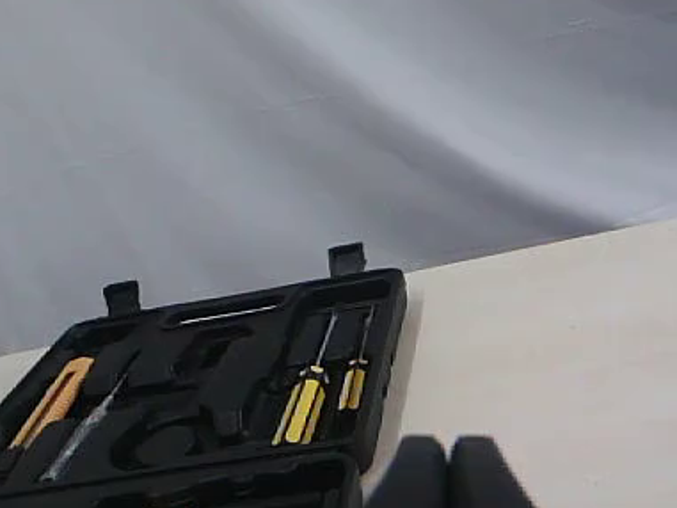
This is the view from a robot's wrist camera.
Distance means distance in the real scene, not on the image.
Question: If I drew a straight line from pixel (x=52, y=34) to pixel (x=318, y=11), how long would it be? Answer in a sentence.
Answer: The actual distance between pixel (x=52, y=34) and pixel (x=318, y=11) is close to 11.7 inches.

Question: Please compare pixel (x=384, y=375) and pixel (x=52, y=34) and say which is nearer to the camera. Answer in a sentence.
Answer: Looking at pixel (x=384, y=375) and pixel (x=52, y=34), the camera sits closer to pixel (x=384, y=375).

Question: Camera-to-pixel (x=407, y=15) range? Answer in a sentence.
Answer: Pixel (x=407, y=15) is at a depth of 34.6 inches.

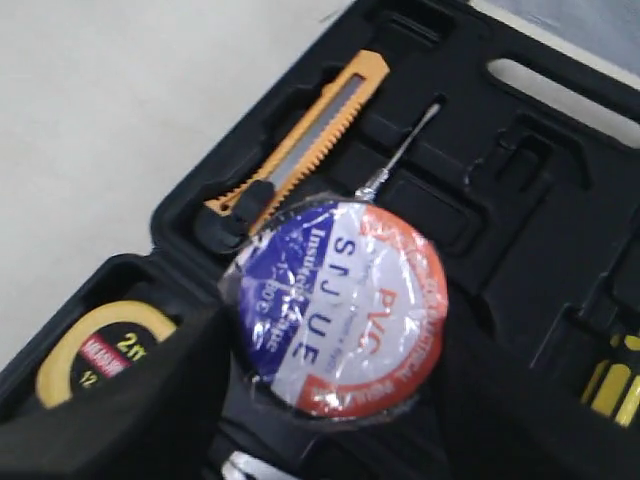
Question: If I drew a straight line from pixel (x=369, y=354) to pixel (x=388, y=437), how long would it be? Answer in a sentence.
Answer: The actual distance between pixel (x=369, y=354) and pixel (x=388, y=437) is close to 1.1 inches.

Question: Please compare pixel (x=314, y=148) and pixel (x=369, y=354) and say which is nearer to the camera. Answer in a sentence.
Answer: Looking at pixel (x=314, y=148) and pixel (x=369, y=354), the camera sits closer to pixel (x=369, y=354).

Question: Camera-to-pixel (x=547, y=222) range? Answer in a sentence.
Answer: Pixel (x=547, y=222) is at a depth of 9.4 inches.

